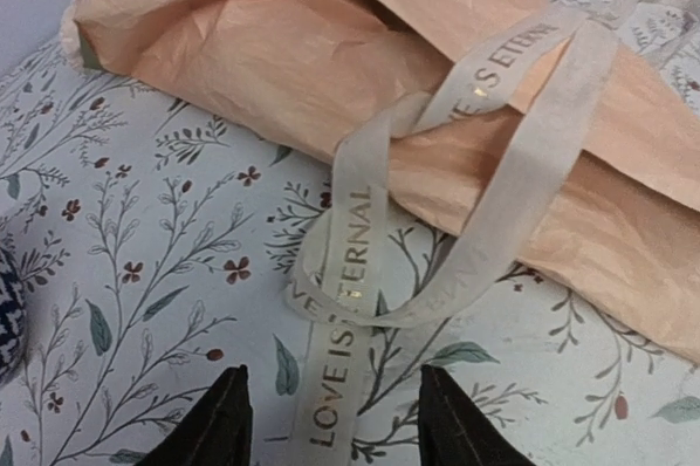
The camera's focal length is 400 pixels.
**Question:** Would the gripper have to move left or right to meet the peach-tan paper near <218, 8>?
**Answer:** left

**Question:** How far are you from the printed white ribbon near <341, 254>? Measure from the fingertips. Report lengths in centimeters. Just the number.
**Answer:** 7.6

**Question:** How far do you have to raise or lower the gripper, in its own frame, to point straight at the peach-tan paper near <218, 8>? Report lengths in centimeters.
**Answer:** up: 8.9

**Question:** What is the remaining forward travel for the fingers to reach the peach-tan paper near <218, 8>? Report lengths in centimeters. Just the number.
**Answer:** 17.7

